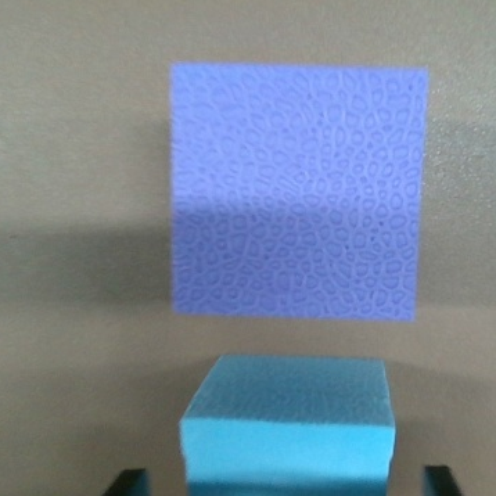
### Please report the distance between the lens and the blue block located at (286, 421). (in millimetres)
Approx. 135 millimetres

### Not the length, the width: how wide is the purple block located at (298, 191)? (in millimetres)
Approx. 55 millimetres

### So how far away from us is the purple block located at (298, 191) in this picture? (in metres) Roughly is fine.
Approx. 0.12 metres

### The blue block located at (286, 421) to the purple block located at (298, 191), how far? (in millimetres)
Approx. 57 millimetres

